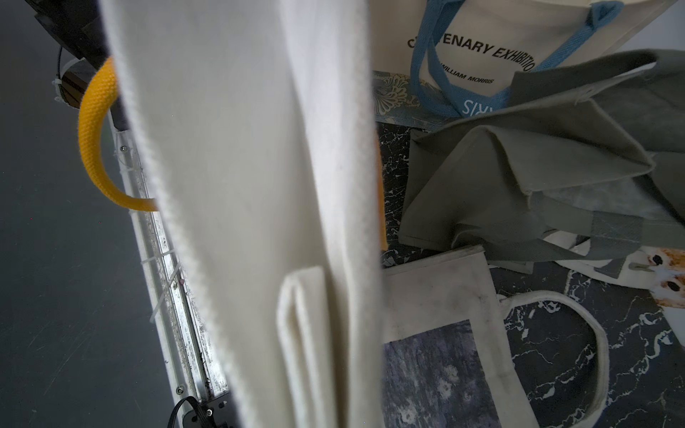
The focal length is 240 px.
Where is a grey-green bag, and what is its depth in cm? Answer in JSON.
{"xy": [572, 161], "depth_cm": 21.3}
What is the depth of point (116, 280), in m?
0.34
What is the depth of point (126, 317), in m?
0.34
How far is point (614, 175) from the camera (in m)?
0.20
